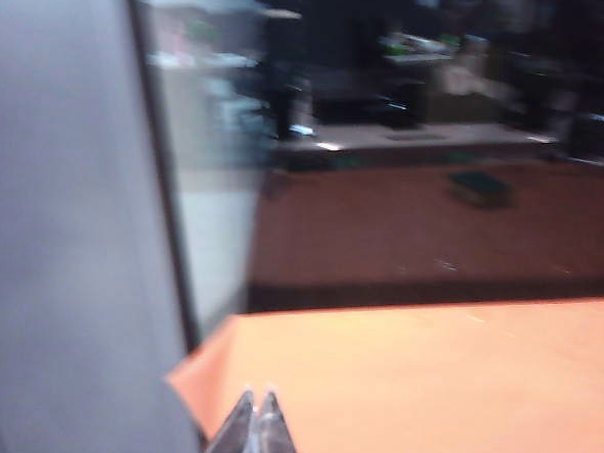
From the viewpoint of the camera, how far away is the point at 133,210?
477mm

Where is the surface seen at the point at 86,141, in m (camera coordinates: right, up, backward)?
(-0.209, 0.082, -0.450)

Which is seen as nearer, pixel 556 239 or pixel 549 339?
pixel 549 339

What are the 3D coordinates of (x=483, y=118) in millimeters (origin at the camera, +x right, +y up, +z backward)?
(461, 275, -1182)

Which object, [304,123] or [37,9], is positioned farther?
[304,123]

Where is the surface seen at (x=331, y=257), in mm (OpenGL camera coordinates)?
(40, -43, -635)

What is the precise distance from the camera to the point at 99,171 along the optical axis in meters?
0.461

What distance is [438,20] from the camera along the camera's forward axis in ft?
4.205

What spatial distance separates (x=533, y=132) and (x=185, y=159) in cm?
88.8

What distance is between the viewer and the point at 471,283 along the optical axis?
1.856 feet

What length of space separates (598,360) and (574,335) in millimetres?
38

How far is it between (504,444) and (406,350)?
0.396ft

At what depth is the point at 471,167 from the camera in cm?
99.5

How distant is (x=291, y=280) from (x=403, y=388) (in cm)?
21.9

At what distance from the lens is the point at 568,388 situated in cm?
39.6

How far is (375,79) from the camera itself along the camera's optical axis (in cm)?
120.6

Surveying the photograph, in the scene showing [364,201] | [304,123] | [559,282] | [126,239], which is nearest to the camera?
[126,239]

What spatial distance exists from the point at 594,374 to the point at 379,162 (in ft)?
2.314

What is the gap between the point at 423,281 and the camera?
0.571 m

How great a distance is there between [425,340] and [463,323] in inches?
2.00

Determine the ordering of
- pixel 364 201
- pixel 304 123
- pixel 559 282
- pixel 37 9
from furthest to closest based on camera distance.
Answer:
pixel 304 123, pixel 364 201, pixel 559 282, pixel 37 9

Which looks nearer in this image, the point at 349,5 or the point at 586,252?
the point at 586,252

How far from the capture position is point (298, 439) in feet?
1.173
